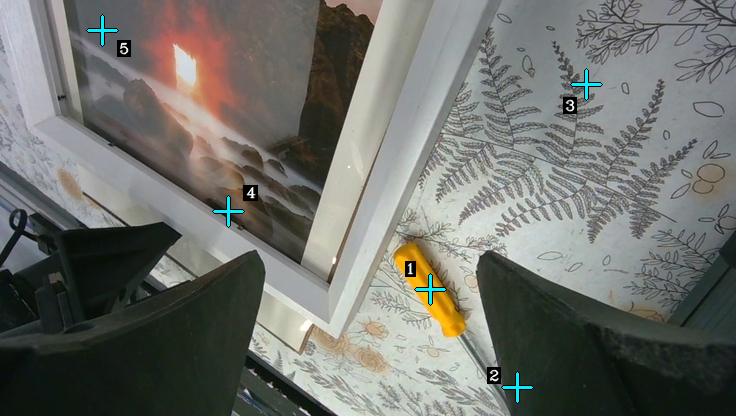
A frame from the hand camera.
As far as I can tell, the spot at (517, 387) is 10.9 cm from the camera.
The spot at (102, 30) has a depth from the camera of 28.0 cm.
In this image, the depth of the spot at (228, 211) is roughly 30.8 cm.
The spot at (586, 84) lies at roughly 15.9 cm from the camera.
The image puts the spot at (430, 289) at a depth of 23.1 cm.
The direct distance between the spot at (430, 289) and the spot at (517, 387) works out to 12.2 cm.
